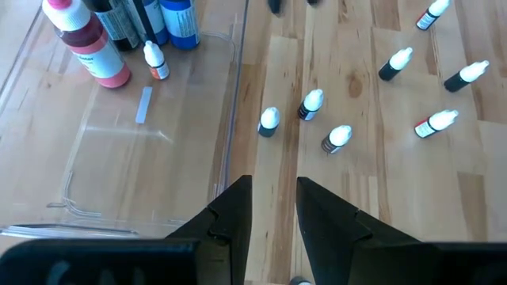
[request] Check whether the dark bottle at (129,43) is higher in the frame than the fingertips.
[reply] yes
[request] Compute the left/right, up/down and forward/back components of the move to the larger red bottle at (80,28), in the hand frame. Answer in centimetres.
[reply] 15.3 cm left / 7.4 cm up / 13.0 cm forward
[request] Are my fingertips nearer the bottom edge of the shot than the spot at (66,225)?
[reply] no
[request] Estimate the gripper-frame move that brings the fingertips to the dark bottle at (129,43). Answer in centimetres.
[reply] 15.4 cm left / 6.5 cm up / 21.6 cm forward
